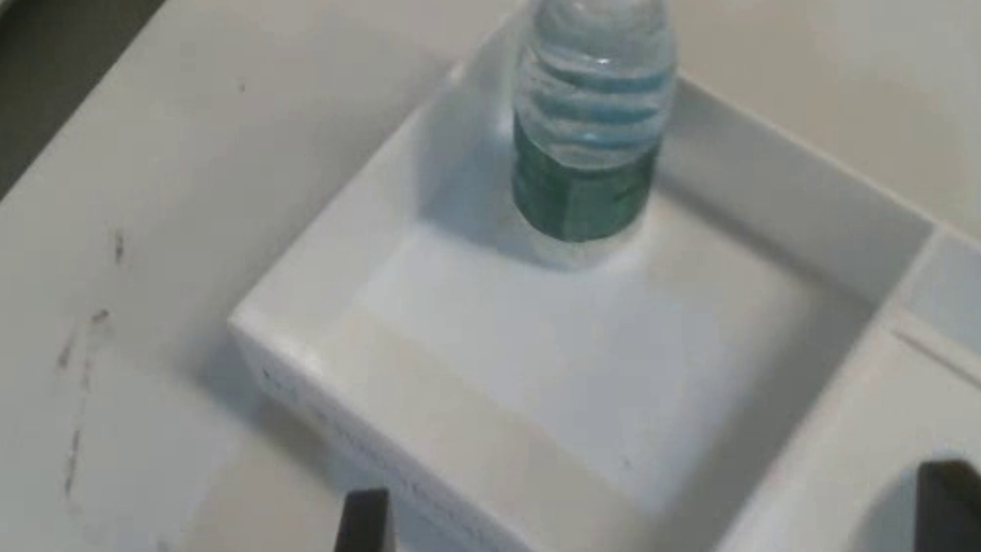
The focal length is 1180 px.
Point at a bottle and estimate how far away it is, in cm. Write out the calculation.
Location: (592, 87)
Opposite edges: (516, 71), (674, 87)
Size in pixels = sqrt((674 - 516)**2 + (87 - 71)**2) = 159 px
True size ~ 5.8 cm
Depth = focal length * true size / size in pixels = 1180 * 5.8 / 159 = 43.0 cm
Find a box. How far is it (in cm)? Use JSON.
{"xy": [394, 357], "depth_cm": 51.9}
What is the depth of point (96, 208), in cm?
55.9
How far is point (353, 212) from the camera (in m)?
0.48
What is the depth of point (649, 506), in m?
0.49
